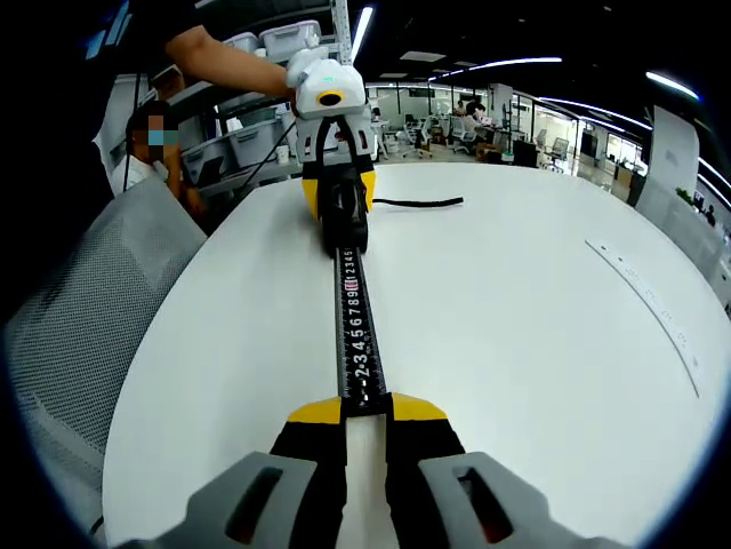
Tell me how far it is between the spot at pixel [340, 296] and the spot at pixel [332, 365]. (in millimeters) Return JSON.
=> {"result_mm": 55}
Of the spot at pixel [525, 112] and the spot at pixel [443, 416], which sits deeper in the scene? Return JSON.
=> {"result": "spot at pixel [525, 112]"}
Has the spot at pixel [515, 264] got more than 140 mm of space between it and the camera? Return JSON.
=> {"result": true}
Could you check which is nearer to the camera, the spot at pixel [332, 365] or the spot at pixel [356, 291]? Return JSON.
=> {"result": "spot at pixel [332, 365]"}
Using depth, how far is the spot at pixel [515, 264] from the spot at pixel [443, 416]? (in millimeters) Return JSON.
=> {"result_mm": 195}
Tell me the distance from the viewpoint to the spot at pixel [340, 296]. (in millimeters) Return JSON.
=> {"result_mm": 184}
